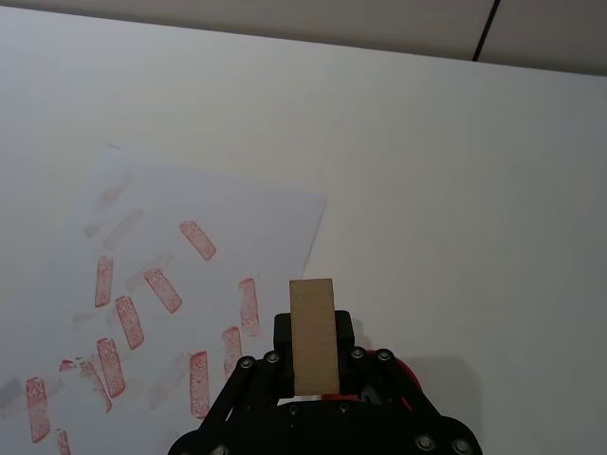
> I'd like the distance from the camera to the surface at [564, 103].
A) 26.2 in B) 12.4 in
B) 12.4 in
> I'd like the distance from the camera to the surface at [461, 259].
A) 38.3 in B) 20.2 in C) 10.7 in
C) 10.7 in
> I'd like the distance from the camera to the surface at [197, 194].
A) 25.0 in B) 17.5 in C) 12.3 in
C) 12.3 in
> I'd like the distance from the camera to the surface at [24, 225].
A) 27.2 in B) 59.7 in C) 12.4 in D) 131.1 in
C) 12.4 in
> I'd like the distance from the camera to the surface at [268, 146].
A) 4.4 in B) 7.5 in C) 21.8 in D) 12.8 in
D) 12.8 in
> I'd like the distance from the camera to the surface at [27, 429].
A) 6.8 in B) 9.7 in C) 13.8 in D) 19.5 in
B) 9.7 in
